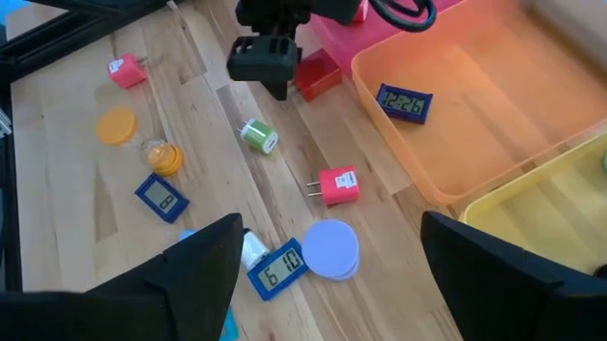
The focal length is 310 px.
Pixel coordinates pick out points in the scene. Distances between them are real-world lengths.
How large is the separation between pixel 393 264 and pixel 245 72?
0.765ft

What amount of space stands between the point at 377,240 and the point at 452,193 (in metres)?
0.095

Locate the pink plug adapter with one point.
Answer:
[337, 185]

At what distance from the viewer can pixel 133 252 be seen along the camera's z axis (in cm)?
37.7

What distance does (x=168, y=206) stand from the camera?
1.239ft

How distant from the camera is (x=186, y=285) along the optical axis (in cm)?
6.6

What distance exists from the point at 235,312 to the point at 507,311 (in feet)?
1.021

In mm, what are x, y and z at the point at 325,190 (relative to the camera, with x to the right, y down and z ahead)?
(23, 21, 326)

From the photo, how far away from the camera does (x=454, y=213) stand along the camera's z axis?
12.80 inches

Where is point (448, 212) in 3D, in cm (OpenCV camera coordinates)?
(15.3, 4.4, 32.7)

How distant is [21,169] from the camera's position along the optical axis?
459 mm

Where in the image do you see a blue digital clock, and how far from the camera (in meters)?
[279,269], 0.326 meters

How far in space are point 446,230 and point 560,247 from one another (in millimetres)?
296

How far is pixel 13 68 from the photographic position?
20.52 inches

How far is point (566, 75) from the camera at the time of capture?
1.160 ft

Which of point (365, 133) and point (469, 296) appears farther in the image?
point (365, 133)

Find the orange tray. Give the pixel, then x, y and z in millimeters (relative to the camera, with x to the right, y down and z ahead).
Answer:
(496,111), at (223, -68, 355)

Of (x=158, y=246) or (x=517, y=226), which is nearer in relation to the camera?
(x=517, y=226)

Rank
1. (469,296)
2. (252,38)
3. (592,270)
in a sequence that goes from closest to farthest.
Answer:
(469,296) → (252,38) → (592,270)

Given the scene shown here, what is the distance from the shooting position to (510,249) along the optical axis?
0.075 m
